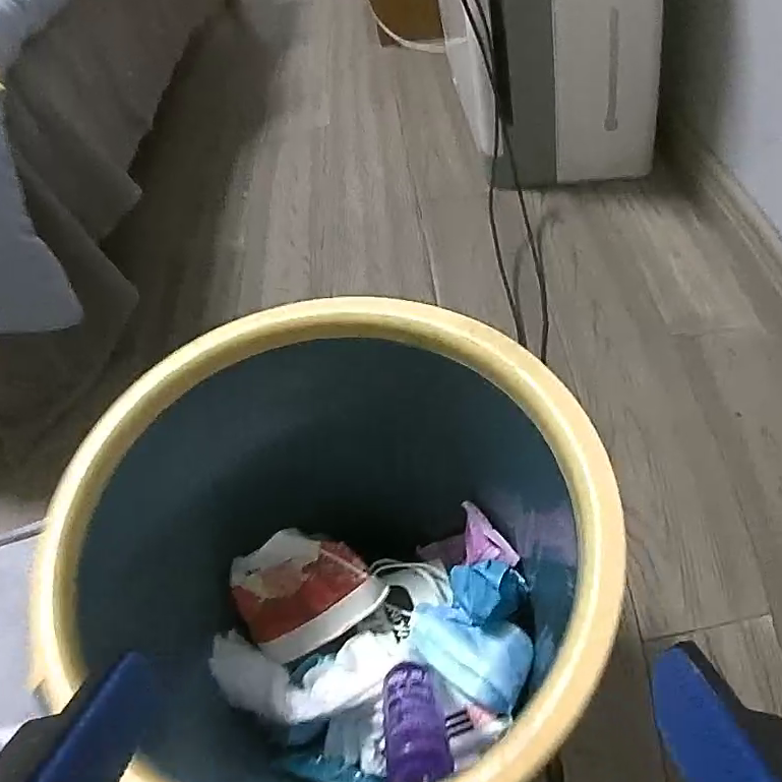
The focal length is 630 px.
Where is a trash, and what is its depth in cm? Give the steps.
Location: (300, 590)
Edges: (271, 537), (335, 637)
Apparent size = sqrt((335 - 271)^2 + (637 - 537)^2) = 119 px
Physical size: about 7.6 cm
Distance = focal length * physical size / apparent size = 630 * 7.6 / 119 = 40.2 cm
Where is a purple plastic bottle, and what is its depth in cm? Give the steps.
Location: (413, 723)
Edges: (383, 731), (444, 722)
Apparent size = sqrt((444 - 383)^2 + (731 - 722)^2) = 62 px
Physical size: about 2.9 cm
Distance = focal length * physical size / apparent size = 630 * 2.9 / 62 = 29.5 cm
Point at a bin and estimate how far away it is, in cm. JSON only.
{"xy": [351, 420], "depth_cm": 35.1}
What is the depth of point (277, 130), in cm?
95.2
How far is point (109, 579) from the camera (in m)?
0.288
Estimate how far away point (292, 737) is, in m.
0.365
